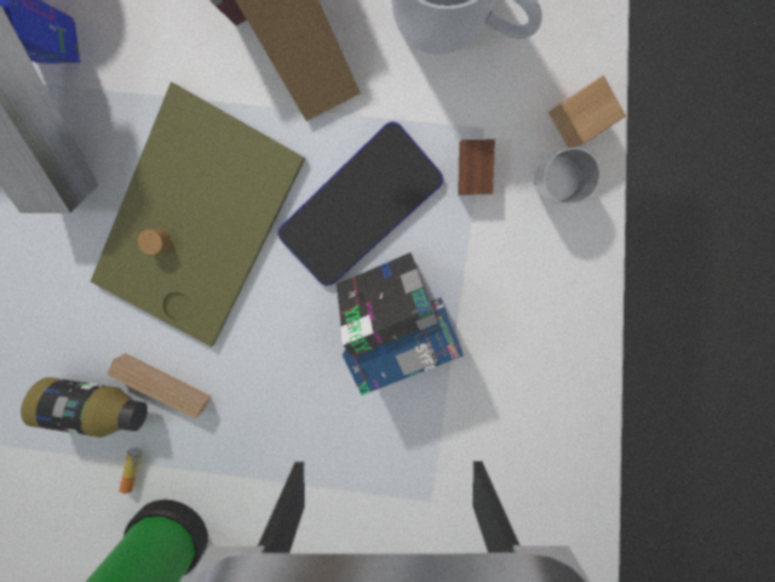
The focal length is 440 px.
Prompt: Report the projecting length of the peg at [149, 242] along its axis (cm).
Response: 1.6 centimetres

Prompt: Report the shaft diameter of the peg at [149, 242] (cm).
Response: 2.3 centimetres

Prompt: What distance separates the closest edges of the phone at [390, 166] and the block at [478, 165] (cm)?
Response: 1.4 centimetres

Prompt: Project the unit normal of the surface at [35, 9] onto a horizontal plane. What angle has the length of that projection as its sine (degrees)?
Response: 90 degrees

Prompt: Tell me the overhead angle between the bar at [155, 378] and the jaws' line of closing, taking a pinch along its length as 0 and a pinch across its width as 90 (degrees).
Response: 28 degrees

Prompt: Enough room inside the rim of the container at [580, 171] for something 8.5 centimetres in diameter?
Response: no

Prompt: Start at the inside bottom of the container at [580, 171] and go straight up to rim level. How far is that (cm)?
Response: 3.6 centimetres

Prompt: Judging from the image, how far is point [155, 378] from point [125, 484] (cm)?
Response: 13.5 centimetres

